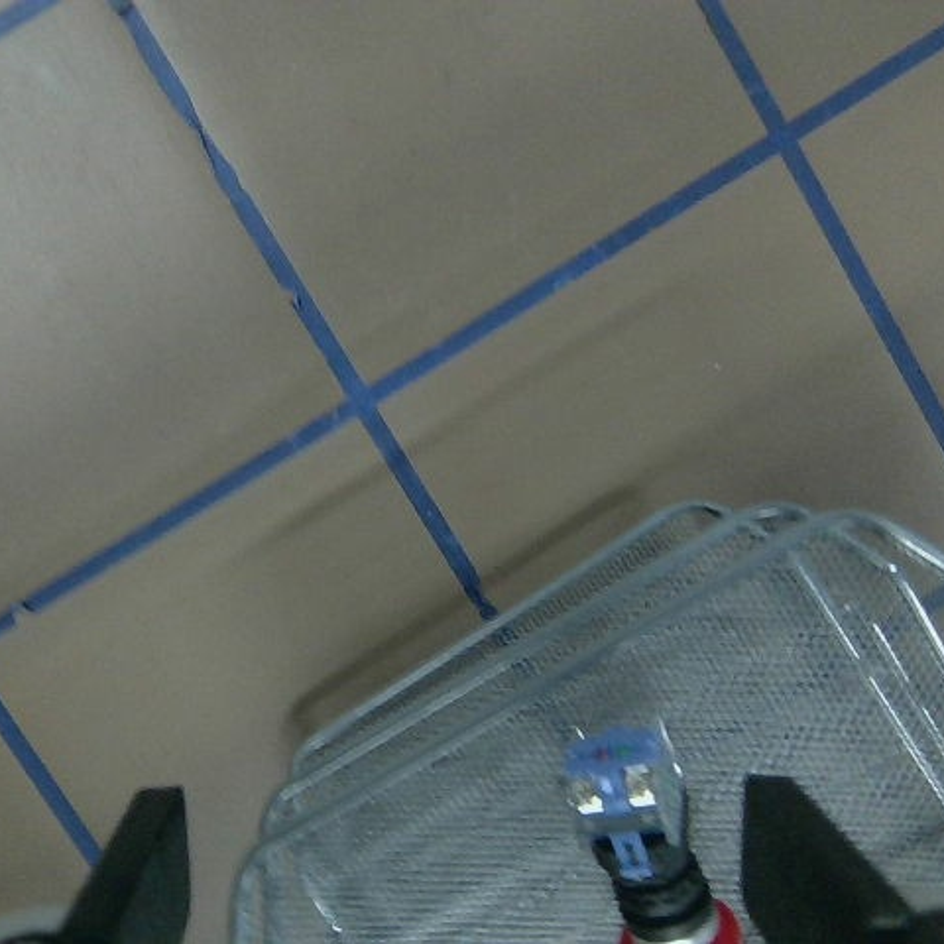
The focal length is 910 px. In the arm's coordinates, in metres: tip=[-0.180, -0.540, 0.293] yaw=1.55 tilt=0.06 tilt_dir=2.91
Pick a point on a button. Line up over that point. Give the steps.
Button: at (636, 838)
Spot straight below the gripper: (410, 567)
Gap right in the picture ≈ 0.078 m
Gap up in the picture ≈ -0.083 m
Picture right, in the arm's axes = (cos(yaw), sin(yaw)) = (cos(1.55), sin(1.55)) = (0.021, 1.000)
Picture up, in the arm's axes = (-sin(yaw), cos(yaw)) = (-1.000, 0.021)
Move = gap right × picture right + gap up × picture up = 0.078 × (0.021, 1.000) + (-0.083) × (-1.000, 0.021) = (0.085, 0.076) m
Goal = tip + move = (-0.180, -0.540) + (0.085, 0.076) = (-0.095, -0.464) m
Distance to move = √(0.085² + 0.076²) = 0.114 m
Already lined up (within 0.02 m)? 0.114 ≥ 0.02, so no
